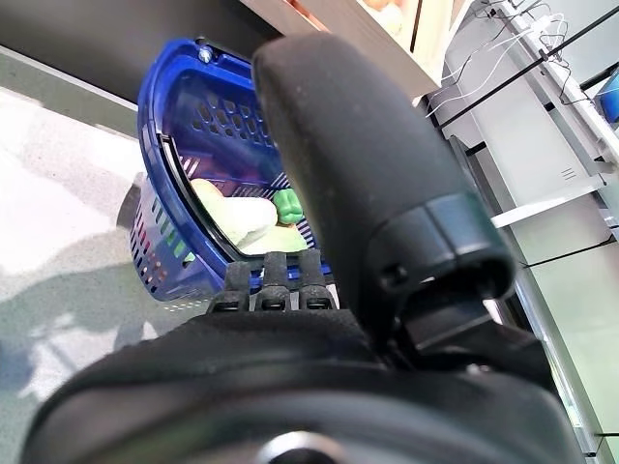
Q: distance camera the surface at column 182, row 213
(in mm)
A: ~256 mm.
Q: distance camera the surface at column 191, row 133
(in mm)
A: ~460 mm.
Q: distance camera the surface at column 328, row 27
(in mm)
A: ~408 mm.
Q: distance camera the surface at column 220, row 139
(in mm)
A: ~499 mm.
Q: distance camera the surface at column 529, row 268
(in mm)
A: ~1972 mm.
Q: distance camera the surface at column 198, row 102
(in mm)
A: ~414 mm.
